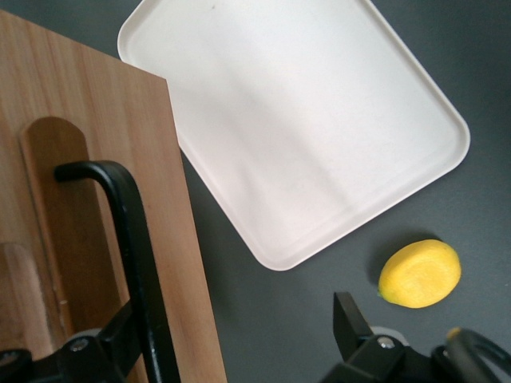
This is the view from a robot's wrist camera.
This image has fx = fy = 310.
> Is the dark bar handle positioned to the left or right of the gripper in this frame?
Measured against the claw, the dark bar handle lies left.
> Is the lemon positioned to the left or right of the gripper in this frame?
Measured against the claw, the lemon lies right.
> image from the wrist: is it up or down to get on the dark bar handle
Aiming the end effector at the dark bar handle requires, in the camera image, a move up.
